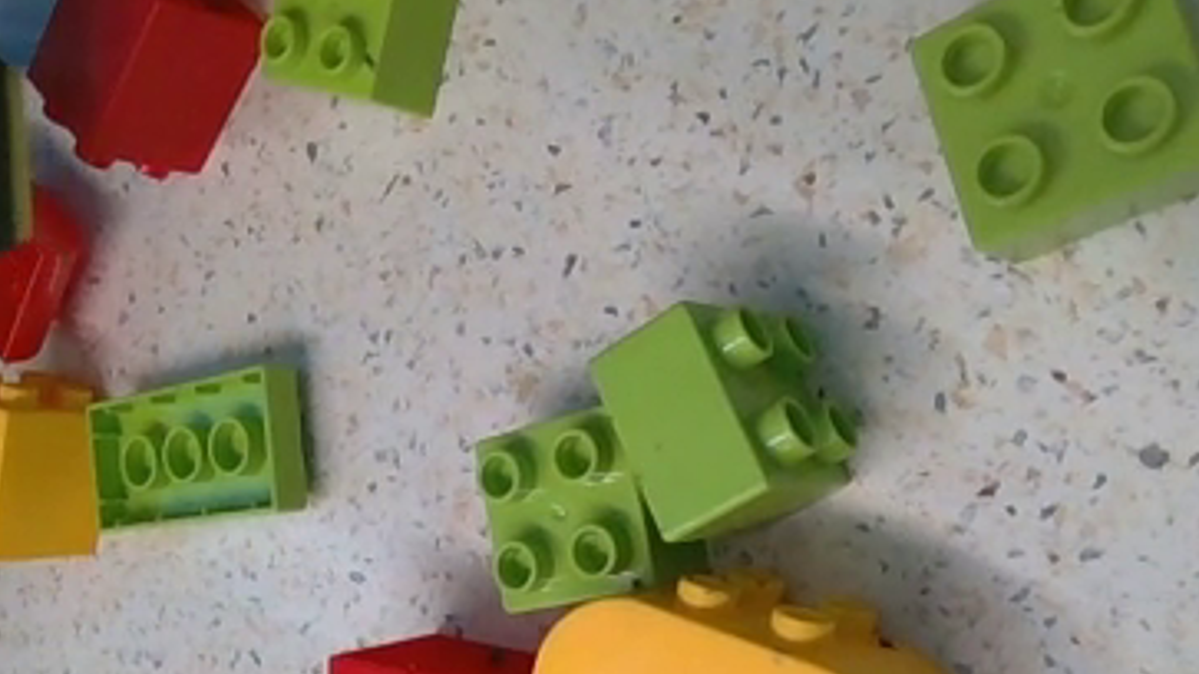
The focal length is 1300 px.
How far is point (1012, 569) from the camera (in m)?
0.194
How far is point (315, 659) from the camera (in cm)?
28.8
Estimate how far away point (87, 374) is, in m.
0.335
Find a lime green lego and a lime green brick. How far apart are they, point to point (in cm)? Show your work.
Lime green lego: pixel (1068, 87), depth ~ 16.7 cm
Lime green brick: pixel (731, 431), depth ~ 18.7 cm
Offset across the image ~ 5.9 cm
Depth offset = 18.7 - 16.7 = 2.0 cm
Straight-line distance = sqrt(offset across the image**2 + depth offset**2) = sqrt(5.9**2 + 2.0**2) = 6.2 cm
